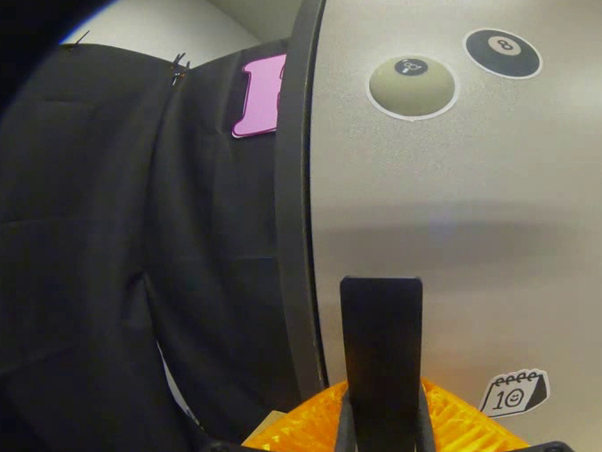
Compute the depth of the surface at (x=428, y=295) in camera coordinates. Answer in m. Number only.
0.119
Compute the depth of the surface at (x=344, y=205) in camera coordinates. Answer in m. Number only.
0.140
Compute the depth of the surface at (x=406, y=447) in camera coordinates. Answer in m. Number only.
0.089
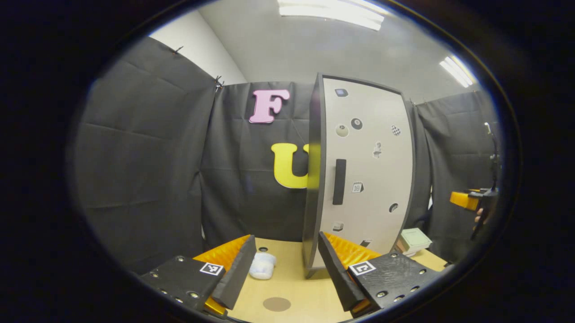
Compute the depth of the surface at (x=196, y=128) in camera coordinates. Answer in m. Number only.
0.832
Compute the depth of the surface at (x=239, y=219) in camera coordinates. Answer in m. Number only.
0.885
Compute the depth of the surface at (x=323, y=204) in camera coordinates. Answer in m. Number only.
0.381
